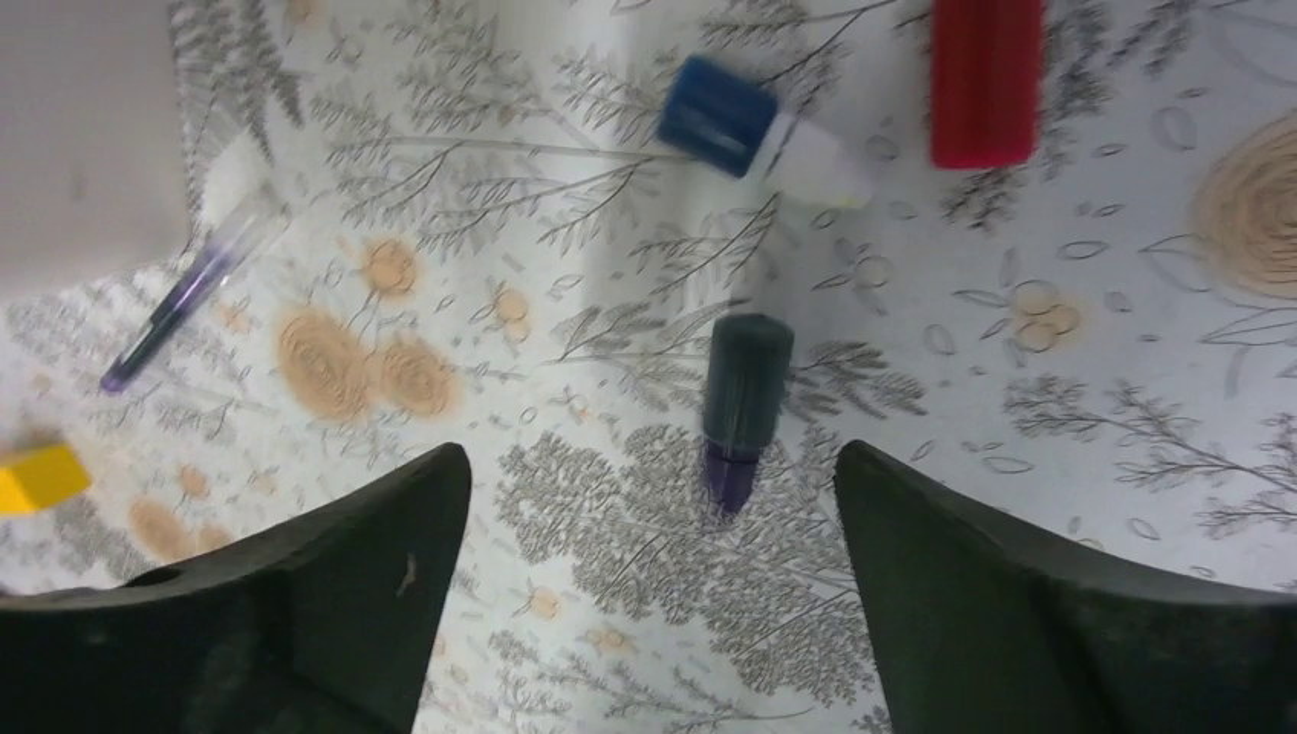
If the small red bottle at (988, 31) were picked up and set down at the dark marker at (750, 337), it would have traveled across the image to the left.
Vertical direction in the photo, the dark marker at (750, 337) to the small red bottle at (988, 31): up.
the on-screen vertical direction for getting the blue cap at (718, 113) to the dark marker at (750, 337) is down
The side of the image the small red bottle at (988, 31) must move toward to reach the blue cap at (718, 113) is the left.
